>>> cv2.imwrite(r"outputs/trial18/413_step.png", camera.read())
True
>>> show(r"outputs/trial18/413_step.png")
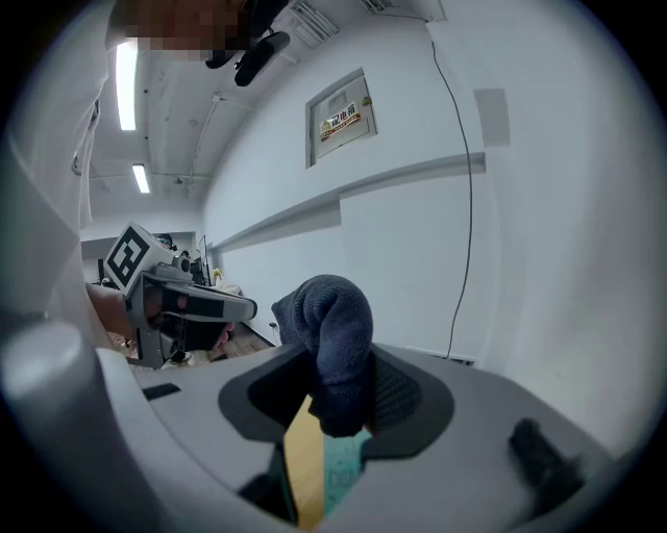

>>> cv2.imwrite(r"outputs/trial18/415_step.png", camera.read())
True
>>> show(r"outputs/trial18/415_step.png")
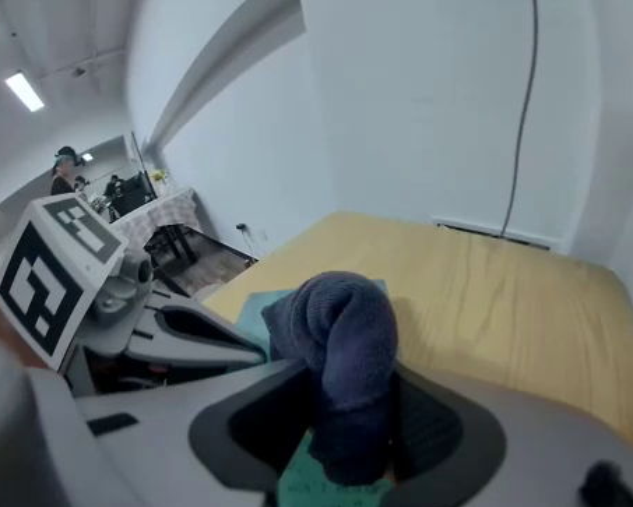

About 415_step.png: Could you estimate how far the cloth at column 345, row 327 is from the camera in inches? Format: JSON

{"estimate_in": 3.5}

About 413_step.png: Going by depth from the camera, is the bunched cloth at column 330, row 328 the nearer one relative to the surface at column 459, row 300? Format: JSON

{"estimate": true}

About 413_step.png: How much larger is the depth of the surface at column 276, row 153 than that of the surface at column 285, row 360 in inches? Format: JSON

{"estimate_in": 38.7}

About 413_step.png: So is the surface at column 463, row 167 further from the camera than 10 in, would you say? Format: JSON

{"estimate": true}

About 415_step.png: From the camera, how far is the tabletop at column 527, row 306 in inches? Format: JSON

{"estimate_in": 7.1}

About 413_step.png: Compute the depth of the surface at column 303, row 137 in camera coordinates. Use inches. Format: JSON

{"estimate_in": 33.3}

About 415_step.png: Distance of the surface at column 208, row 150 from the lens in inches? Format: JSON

{"estimate_in": 56.8}

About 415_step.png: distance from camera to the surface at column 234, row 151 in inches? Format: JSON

{"estimate_in": 47.7}

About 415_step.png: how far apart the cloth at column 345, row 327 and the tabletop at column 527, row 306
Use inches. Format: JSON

{"estimate_in": 10.4}

